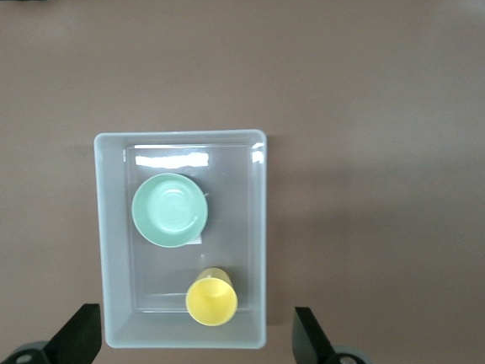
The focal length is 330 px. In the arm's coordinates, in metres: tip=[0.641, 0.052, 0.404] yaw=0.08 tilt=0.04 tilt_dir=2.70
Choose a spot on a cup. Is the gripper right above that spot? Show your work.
Cup: at (210, 297)
Where the gripper would land: (221, 221)
Error right in the image ~ -0.017 m
Error up in the image ~ -0.111 m
Image right, in the arm's axes = (cos(yaw), sin(yaw)) = (cos(0.08), sin(0.08)) = (0.997, 0.080)
Image up, in the arm's axes = (-sin(yaw), cos(yaw)) = (-0.080, 0.997)
Move = error right * image right + error up * image up = -0.017 * (0.997, 0.080) + (-0.111) * (-0.080, 0.997) = (-0.008, -0.112) m
New position = tip + move = (0.641, 0.052) + (-0.008, -0.112) = (0.633, -0.060) m
Length of the move = sqrt((-0.008)**2 + (-0.112)**2) = 0.112 m
Lined up (within 0.02 m)? 0.112 >= 0.02, so no
